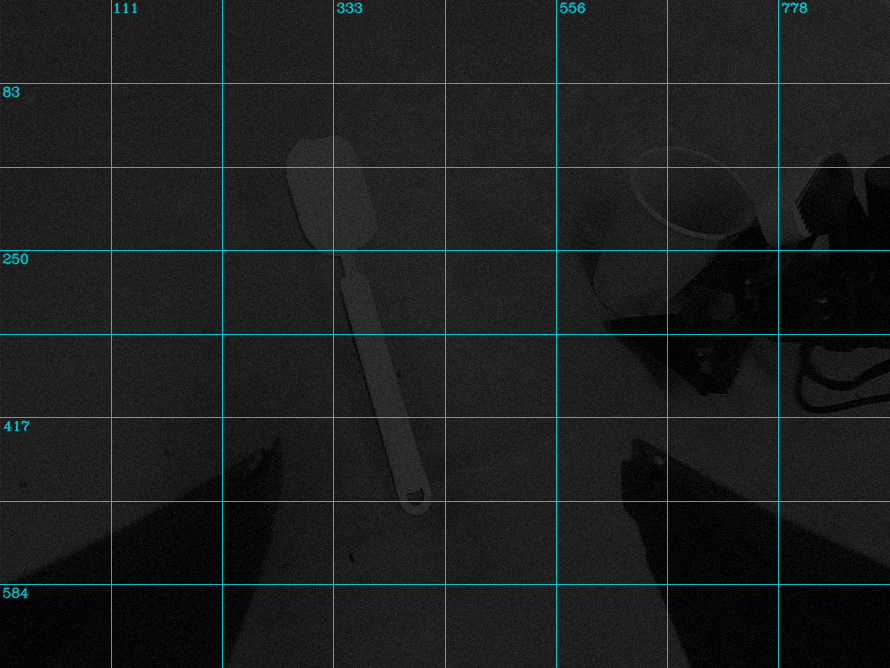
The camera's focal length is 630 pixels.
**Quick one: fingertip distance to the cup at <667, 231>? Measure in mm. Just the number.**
307

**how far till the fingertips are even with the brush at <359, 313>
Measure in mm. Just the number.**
281

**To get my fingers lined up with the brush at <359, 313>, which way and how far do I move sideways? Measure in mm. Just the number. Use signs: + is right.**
-64

